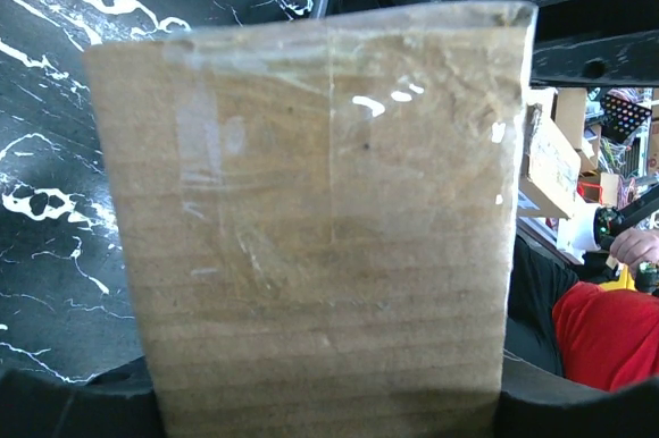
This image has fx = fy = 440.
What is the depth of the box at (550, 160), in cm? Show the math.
True size ≈ 14.6 cm
Endpoints: (545, 215), (555, 124)
Size in pixels = √((555 − 545)² + (215 − 124)²) = 92 px
Distance from the camera = focal length × true size ÷ size in pixels = 440 × 14.6 ÷ 92 = 69.8 cm
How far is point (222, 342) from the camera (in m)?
0.071
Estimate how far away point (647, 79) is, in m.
0.170
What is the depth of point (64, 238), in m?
0.328
